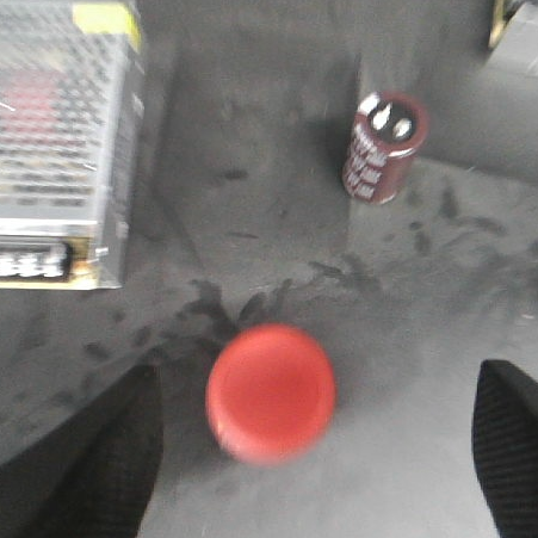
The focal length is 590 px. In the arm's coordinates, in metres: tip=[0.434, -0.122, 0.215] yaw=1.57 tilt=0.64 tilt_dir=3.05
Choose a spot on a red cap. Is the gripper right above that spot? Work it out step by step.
Red cap: at (272, 393)
Going straight down, the gripper lands at: (303, 403)
Error right in the picture ≈ -0.010 m
Error up in the picture ≈ 0.003 m
Picture right, in the arm's axes = (cos(yaw), sin(yaw)) = (cos(1.57), sin(1.57)) = (0.001, 1.000)
Picture up, in the arm's axes = (-sin(yaw), cos(yaw)) = (-1.000, 0.001)
Move = error right * picture right + error up * picture up = -0.010 * (0.001, 1.000) + 0.003 * (-1.000, 0.001) = (-0.003, -0.010) m
Target = tip + move = (0.434, -0.122) + (-0.003, -0.010) = (0.431, -0.132) m
Distance to move = sqrt((-0.003)^2 + (-0.010)^2) = 0.010 m
Lined up (within 0.02 m)? 0.010 < 0.02, so yes
